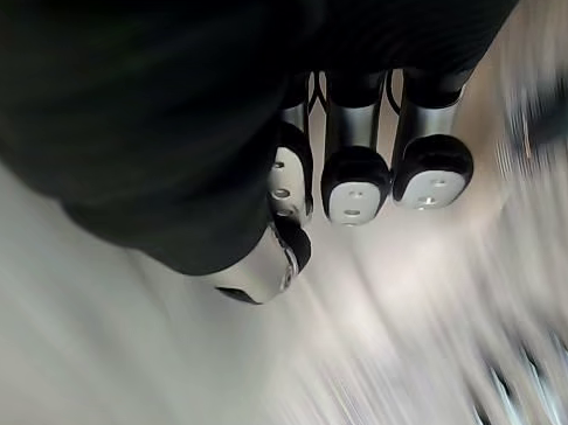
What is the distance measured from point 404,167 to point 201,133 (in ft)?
0.245

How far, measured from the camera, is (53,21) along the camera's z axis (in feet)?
0.159

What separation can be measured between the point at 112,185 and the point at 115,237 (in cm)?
1.8

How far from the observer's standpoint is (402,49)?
7.7 centimetres

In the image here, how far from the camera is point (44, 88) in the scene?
0.054m

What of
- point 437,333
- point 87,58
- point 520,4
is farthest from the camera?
point 437,333

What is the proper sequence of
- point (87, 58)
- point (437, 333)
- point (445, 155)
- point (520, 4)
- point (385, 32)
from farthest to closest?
point (437, 333)
point (520, 4)
point (445, 155)
point (385, 32)
point (87, 58)

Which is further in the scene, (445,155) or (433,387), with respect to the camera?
(433,387)

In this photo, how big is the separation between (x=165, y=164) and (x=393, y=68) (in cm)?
5.5

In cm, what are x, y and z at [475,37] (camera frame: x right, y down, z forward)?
(4.1, -3.7, 7.6)

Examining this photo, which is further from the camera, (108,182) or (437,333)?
(437,333)

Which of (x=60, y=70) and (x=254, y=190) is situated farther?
(x=254, y=190)

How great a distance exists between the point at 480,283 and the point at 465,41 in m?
0.593

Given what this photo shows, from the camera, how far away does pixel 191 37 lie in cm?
5.4

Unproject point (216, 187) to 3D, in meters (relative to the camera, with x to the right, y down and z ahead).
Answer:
(-0.014, -0.005, 0.073)

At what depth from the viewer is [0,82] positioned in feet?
0.175

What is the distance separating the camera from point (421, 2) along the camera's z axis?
0.220ft

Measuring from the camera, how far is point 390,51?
3.06 inches

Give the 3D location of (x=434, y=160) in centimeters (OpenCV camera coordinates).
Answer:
(4.6, -1.6, 10.6)

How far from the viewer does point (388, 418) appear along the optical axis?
69.9cm

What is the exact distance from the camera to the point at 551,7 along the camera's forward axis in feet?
1.346

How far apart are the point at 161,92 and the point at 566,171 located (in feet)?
1.920
